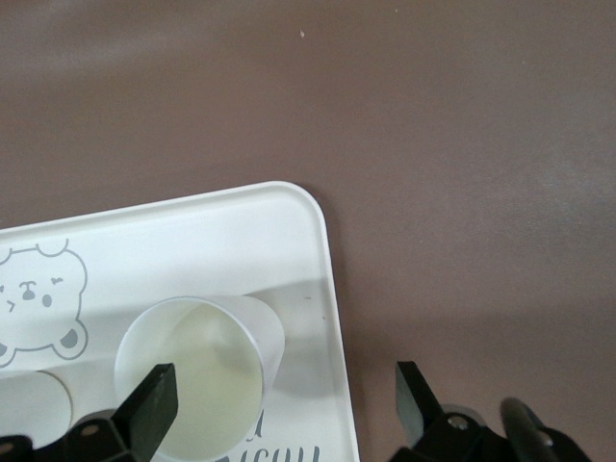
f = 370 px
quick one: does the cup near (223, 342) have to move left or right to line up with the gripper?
right
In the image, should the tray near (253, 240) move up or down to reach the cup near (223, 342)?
down
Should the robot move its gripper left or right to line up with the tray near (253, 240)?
left
